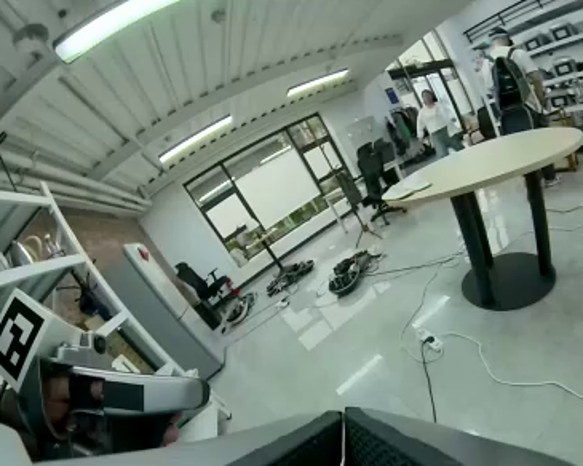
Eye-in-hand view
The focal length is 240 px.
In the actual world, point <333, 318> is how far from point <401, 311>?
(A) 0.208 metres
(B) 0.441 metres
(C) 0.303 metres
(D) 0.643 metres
D

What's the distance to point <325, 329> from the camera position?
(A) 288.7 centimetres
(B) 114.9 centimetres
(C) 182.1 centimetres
C

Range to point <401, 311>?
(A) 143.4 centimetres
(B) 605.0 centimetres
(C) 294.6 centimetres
A

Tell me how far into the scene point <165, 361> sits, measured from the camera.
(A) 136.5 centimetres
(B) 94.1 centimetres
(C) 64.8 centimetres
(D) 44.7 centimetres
A

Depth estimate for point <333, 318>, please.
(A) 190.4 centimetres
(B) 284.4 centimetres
A

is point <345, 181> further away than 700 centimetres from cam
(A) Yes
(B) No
B

